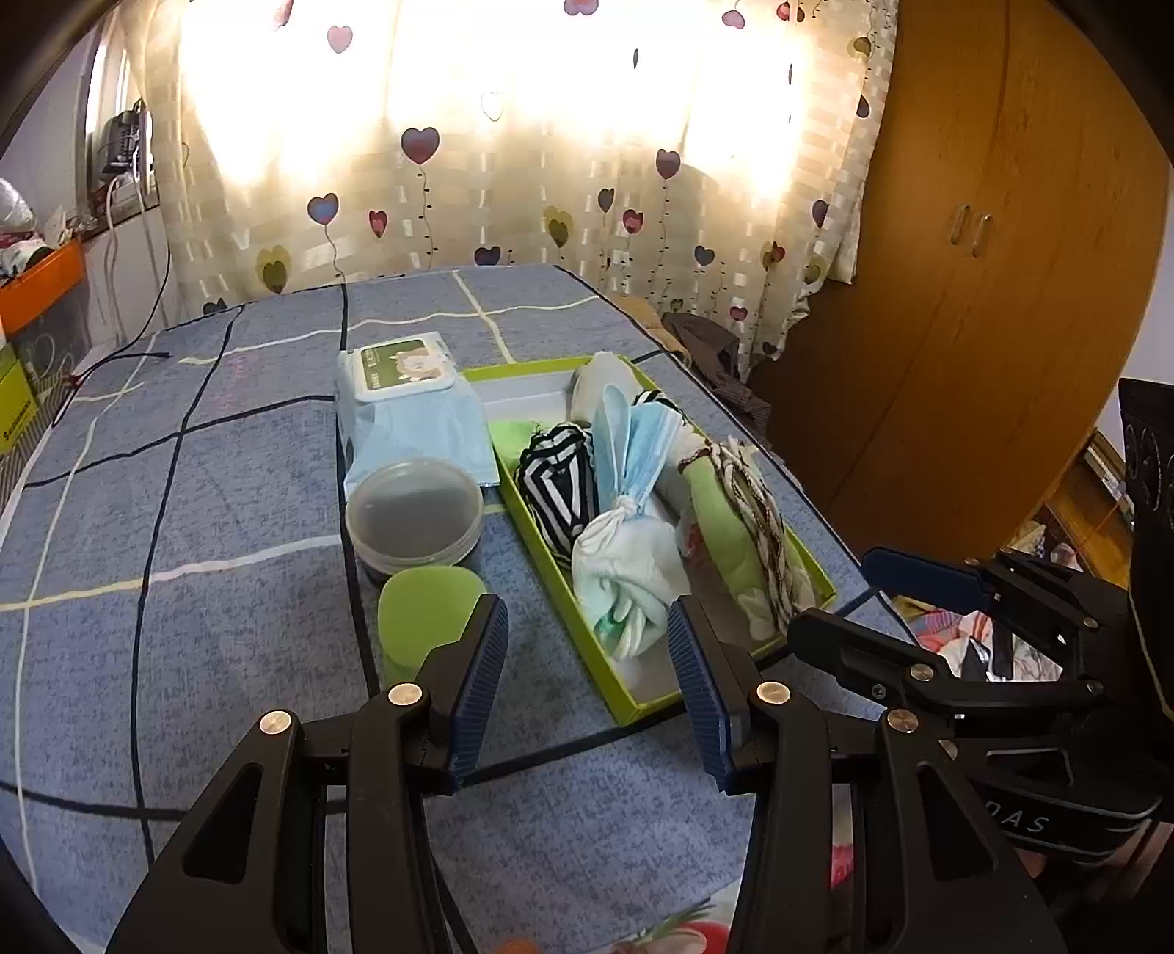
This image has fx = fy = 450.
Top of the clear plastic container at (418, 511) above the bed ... 0.056m
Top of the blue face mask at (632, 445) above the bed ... 0.073m
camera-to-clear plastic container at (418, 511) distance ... 0.209m
